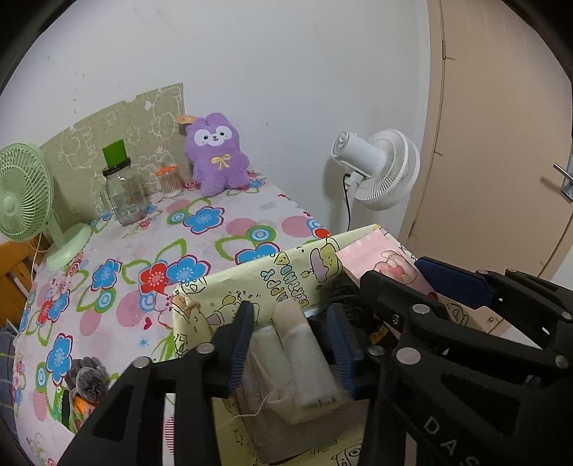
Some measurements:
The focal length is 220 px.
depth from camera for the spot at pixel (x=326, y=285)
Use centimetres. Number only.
21.2

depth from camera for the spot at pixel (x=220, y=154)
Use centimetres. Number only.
45.0

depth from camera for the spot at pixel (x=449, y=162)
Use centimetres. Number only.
78.1

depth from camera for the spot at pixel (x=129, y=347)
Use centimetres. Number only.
20.2

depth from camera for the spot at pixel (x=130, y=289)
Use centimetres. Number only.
27.2

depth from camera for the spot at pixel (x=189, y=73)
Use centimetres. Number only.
37.9

